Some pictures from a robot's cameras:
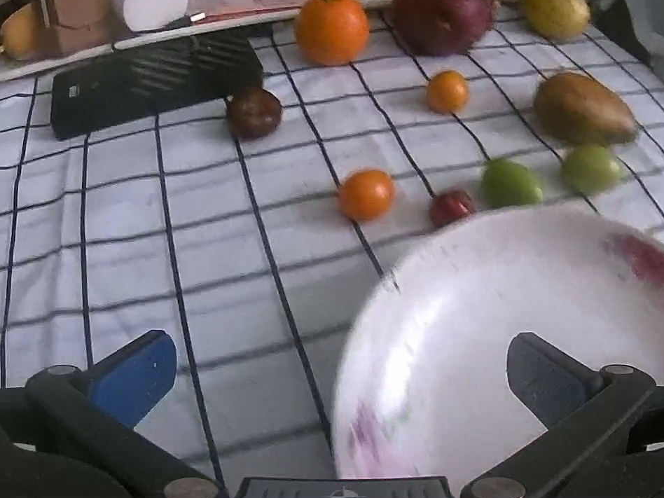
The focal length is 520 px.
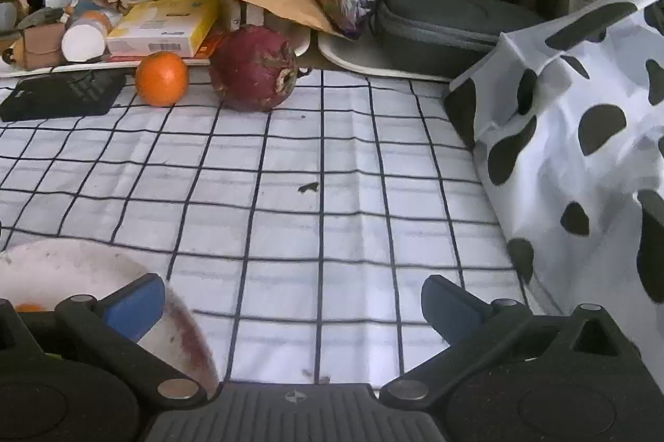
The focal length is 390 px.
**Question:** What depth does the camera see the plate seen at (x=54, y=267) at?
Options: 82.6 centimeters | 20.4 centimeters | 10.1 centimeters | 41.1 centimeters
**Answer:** 20.4 centimeters

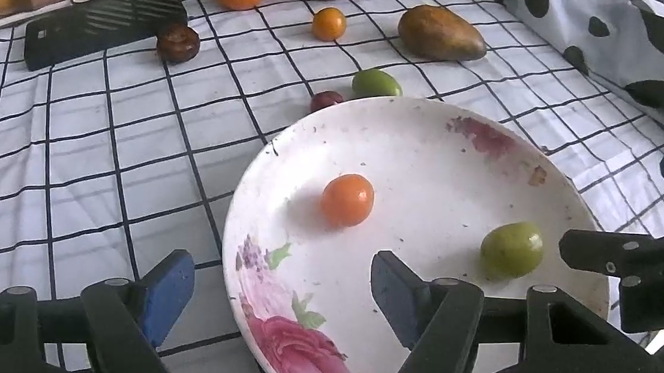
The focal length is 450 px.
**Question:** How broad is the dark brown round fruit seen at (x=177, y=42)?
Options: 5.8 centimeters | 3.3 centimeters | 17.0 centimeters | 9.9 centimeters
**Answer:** 3.3 centimeters

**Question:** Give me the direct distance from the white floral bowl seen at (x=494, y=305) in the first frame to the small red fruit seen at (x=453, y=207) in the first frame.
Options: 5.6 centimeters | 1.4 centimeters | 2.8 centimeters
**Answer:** 5.6 centimeters

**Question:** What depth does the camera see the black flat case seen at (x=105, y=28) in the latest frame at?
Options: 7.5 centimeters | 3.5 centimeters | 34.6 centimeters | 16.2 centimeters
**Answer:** 34.6 centimeters

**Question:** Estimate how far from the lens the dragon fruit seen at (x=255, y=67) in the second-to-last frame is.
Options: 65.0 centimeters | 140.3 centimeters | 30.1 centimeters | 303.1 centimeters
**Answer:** 30.1 centimeters

